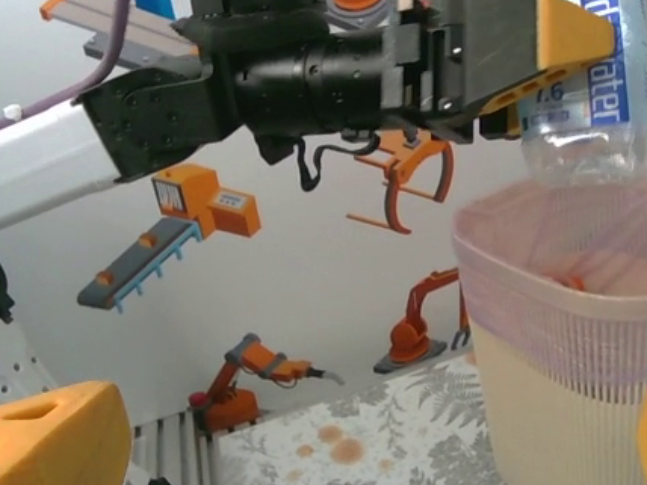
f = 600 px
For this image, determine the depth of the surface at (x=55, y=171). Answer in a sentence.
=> From the lens, the surface at (x=55, y=171) is about 14.2 in away.
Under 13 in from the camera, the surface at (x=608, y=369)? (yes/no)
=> No.
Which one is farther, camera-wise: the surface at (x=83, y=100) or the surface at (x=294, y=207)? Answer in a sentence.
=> Of the pair the surface at (x=83, y=100) and the surface at (x=294, y=207), the one farther out is the surface at (x=294, y=207).
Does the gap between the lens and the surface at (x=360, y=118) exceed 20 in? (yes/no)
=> No.
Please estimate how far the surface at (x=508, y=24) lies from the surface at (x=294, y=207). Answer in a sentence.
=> The real-world distance between the surface at (x=508, y=24) and the surface at (x=294, y=207) is approximately 22.8 in.
